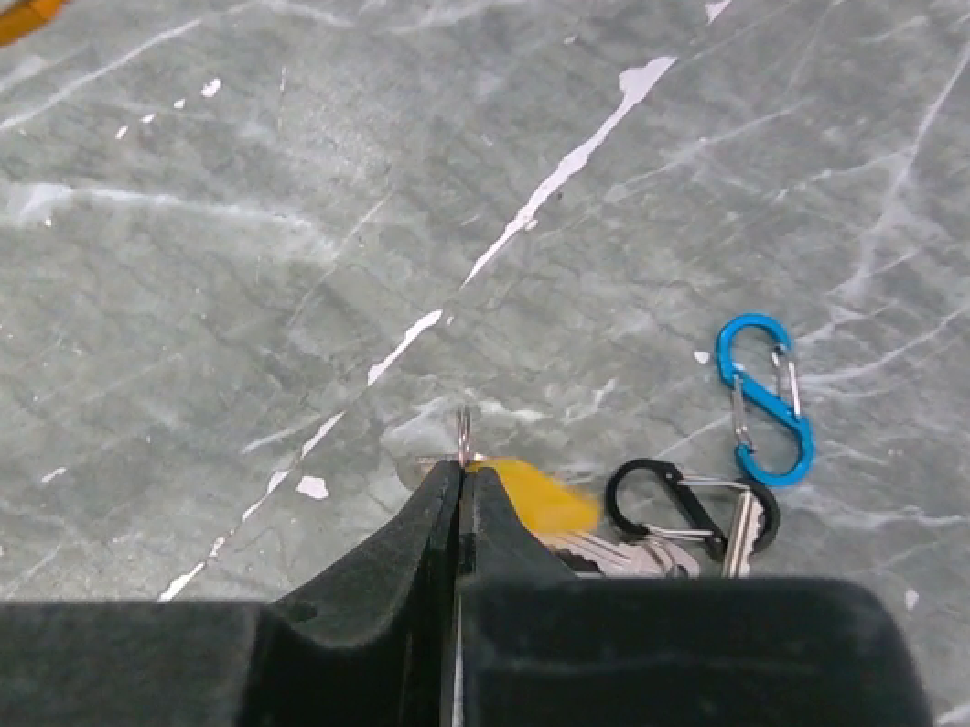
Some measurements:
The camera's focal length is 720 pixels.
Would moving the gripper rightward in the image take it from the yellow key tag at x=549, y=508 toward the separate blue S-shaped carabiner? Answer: Yes
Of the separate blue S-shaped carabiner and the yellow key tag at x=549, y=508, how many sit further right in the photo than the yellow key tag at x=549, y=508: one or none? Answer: One
